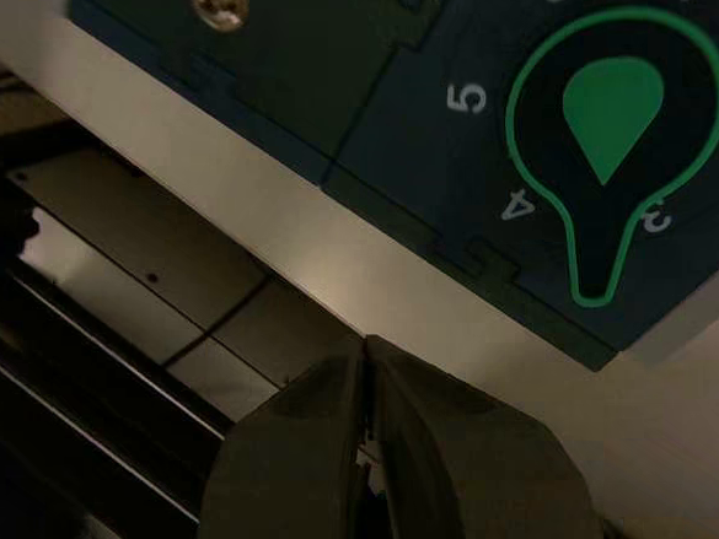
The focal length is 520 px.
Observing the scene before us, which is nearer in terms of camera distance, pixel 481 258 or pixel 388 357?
pixel 388 357

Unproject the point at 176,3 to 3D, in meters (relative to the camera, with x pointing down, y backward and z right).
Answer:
(-0.084, -0.159, -0.057)

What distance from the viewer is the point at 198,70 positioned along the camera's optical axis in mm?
167

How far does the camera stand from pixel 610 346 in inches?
6.34

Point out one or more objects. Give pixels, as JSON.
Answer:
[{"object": "dial", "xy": [608, 117]}]

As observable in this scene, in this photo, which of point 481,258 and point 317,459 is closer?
point 317,459

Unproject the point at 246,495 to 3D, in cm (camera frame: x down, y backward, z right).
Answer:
(3.1, -7.0, -1.5)

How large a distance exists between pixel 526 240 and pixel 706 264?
0.046 m

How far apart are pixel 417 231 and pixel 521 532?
0.346ft

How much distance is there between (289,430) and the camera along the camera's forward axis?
0.085 m

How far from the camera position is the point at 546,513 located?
0.234ft

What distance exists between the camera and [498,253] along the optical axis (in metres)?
0.160

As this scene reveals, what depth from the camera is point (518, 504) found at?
2.81 inches

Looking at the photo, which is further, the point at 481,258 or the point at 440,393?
the point at 481,258

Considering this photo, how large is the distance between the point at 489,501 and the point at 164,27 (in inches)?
6.49

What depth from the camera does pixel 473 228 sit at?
6.26 inches

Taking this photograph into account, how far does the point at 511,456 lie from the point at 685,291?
0.101m

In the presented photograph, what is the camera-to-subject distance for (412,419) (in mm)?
91
